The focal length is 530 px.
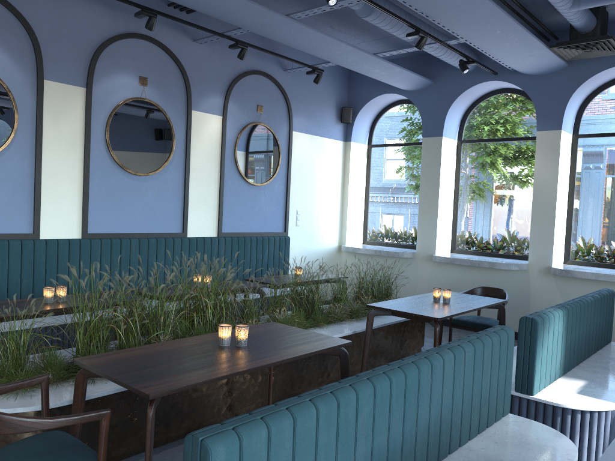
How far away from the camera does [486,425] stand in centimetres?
282

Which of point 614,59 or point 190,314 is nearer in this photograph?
point 190,314

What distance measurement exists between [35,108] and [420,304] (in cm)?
404

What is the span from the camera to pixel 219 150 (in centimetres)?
675

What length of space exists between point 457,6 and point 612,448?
12.6 ft

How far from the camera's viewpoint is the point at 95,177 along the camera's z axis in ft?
18.2

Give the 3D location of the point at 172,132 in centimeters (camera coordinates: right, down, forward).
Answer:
(-157, -113, 619)

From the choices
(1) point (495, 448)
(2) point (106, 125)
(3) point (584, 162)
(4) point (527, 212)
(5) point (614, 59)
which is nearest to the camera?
(1) point (495, 448)

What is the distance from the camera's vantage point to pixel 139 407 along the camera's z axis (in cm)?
326

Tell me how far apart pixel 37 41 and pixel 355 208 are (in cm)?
529

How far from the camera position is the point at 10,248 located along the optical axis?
4.89 metres

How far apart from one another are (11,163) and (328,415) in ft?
14.4

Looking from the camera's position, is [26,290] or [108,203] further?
[108,203]

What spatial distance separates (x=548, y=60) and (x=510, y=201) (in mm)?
2006

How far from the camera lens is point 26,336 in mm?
3210

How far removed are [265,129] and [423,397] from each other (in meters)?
5.58

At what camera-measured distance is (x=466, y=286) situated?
7.35 meters

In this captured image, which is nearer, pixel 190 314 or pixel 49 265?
pixel 190 314

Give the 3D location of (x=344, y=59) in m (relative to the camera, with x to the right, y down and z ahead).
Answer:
(0.44, -2.06, 6.41)

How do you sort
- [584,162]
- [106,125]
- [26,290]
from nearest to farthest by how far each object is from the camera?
[26,290]
[106,125]
[584,162]

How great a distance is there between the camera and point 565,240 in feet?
22.8

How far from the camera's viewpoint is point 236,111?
22.7 ft

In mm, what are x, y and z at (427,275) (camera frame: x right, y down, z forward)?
(1748, 658, 7731)
